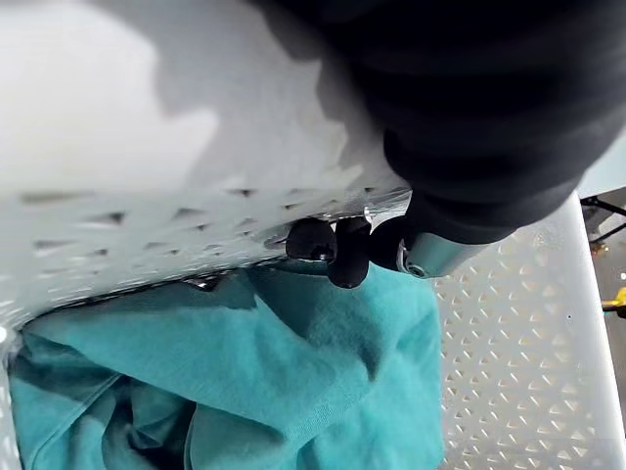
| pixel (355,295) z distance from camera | 4.9in |
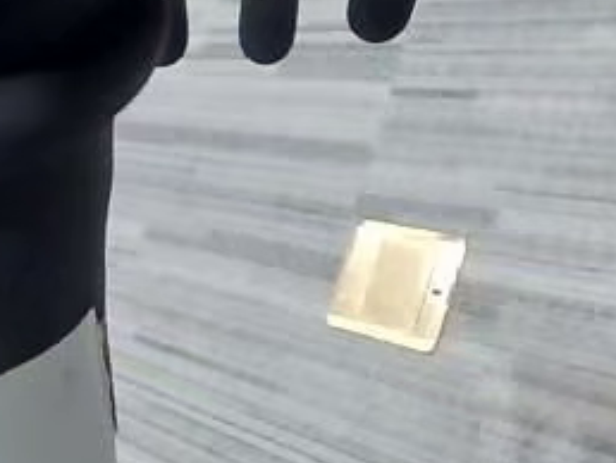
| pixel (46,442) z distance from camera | 2.4in |
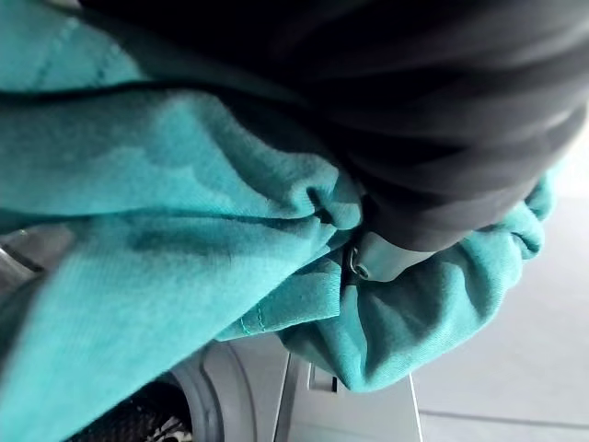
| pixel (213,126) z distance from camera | 2.4in |
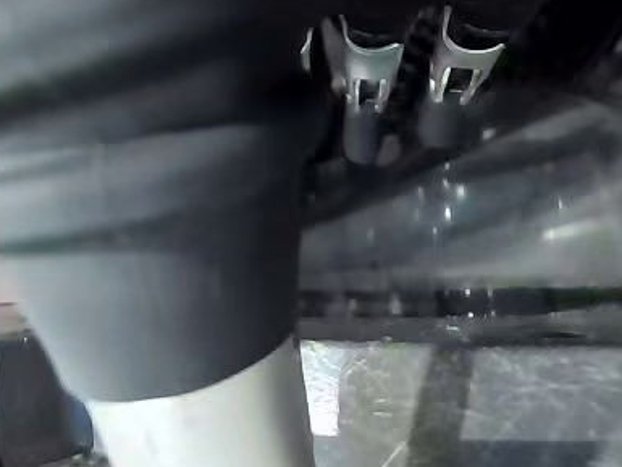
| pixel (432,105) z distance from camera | 5.5in |
